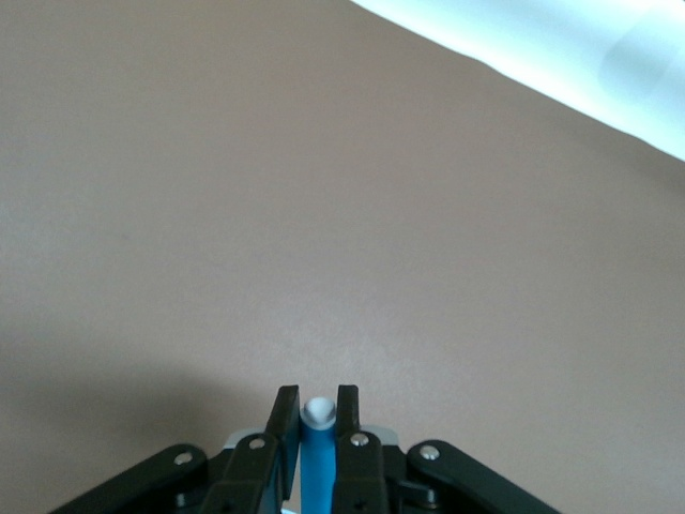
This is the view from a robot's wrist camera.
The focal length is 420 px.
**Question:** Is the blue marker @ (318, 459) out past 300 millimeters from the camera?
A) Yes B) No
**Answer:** B) No

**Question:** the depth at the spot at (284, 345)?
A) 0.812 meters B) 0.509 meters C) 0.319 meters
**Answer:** C) 0.319 meters

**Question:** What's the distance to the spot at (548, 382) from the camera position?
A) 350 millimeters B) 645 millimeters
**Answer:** A) 350 millimeters

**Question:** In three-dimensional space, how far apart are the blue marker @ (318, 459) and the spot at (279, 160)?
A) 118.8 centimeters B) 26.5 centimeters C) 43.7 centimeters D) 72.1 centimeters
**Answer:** B) 26.5 centimeters

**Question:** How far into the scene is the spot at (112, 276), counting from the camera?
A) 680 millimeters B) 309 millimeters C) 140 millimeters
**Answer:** B) 309 millimeters

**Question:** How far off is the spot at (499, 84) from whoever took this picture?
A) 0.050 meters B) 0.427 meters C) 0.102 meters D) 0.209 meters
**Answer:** B) 0.427 meters

